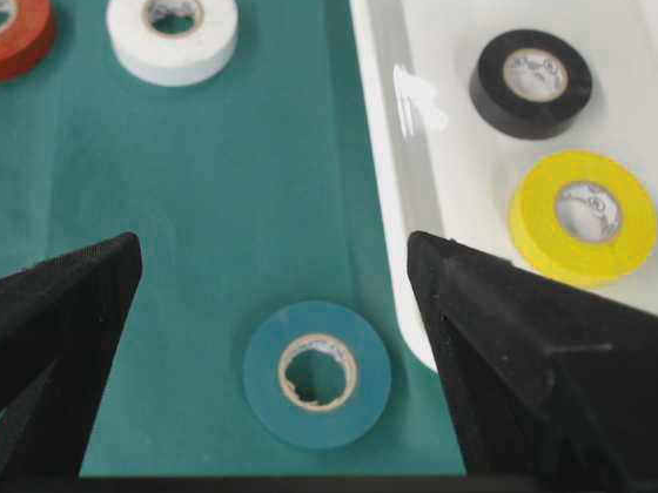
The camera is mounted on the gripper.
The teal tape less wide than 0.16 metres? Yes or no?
Yes.
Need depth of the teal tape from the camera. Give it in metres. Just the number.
0.357
